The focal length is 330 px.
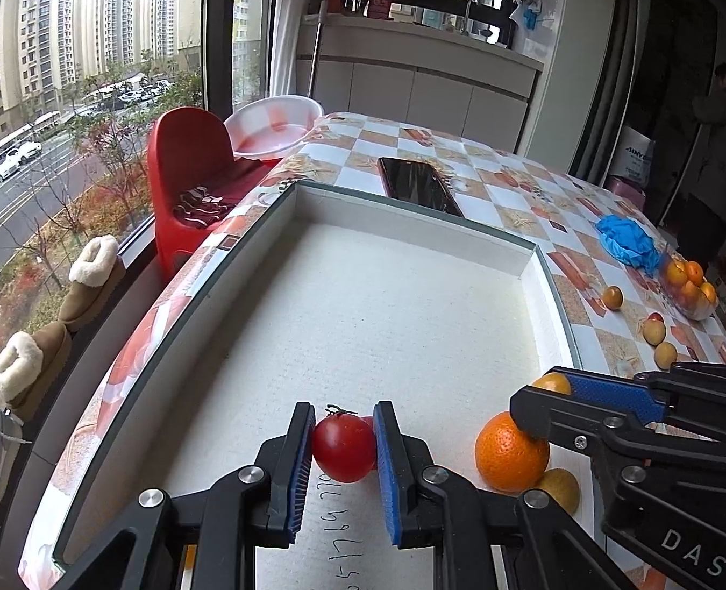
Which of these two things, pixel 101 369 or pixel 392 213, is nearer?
pixel 392 213

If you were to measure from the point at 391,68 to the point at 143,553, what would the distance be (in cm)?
171.9

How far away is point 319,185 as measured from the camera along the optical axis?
0.848ft

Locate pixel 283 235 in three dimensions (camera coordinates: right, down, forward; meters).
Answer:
(-0.062, -0.047, 0.252)

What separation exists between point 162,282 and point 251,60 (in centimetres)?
124.6

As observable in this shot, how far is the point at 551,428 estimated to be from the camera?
9.6 cm

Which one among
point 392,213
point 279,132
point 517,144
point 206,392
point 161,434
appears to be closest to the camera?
point 161,434

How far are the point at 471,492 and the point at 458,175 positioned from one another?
44.2 centimetres

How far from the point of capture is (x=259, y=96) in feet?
4.783

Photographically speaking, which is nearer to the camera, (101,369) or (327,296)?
(327,296)

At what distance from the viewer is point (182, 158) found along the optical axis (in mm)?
720

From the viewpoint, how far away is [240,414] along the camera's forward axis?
14.1 centimetres

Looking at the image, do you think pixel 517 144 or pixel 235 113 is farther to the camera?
pixel 517 144

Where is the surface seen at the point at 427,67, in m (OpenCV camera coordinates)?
(0.320, -1.089, 1.288)

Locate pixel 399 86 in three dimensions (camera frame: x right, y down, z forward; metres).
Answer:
(0.187, -1.015, 1.376)

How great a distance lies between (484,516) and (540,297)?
20.2 cm

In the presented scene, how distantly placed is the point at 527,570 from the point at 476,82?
1744 millimetres

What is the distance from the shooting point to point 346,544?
0.344ft

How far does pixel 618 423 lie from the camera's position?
0.237ft

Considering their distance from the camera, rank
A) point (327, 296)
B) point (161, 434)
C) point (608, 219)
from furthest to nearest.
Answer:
1. point (608, 219)
2. point (327, 296)
3. point (161, 434)

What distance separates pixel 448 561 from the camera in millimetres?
49

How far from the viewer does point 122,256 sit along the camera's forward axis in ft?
2.542

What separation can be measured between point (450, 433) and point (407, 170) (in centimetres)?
32.1
